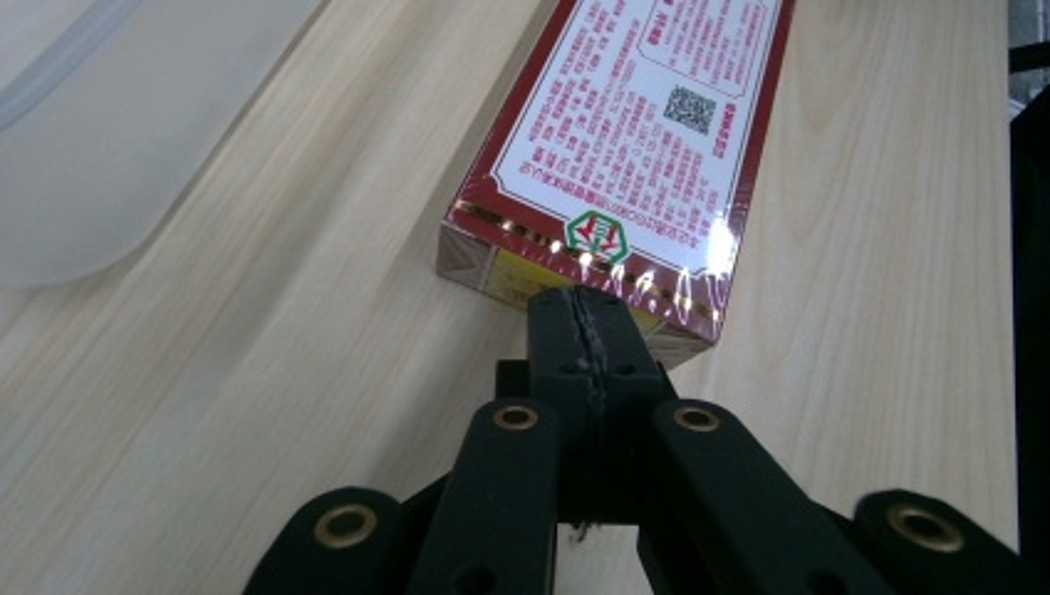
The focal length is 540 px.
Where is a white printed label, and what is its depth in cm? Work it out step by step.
Pixel: (627, 137)
Edge pixels: (529, 99), (743, 139)
Apparent span = √((743 - 529)² + (139 - 99)²) = 218 px
True span ≈ 5.1 cm
Distance = focal length × true span / apparent span = 540 × 5.1 / 218 = 12.6 cm
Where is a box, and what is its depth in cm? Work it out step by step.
Pixel: (603, 199)
Edge pixels: (489, 128), (752, 188)
Apparent span = √((752 - 489)² + (188 - 128)²) = 270 px
True span ≈ 6.1 cm
Distance = focal length × true span / apparent span = 540 × 6.1 / 270 = 12.2 cm
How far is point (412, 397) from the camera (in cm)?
11.5
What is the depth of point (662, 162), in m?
0.12
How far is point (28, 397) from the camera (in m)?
0.10
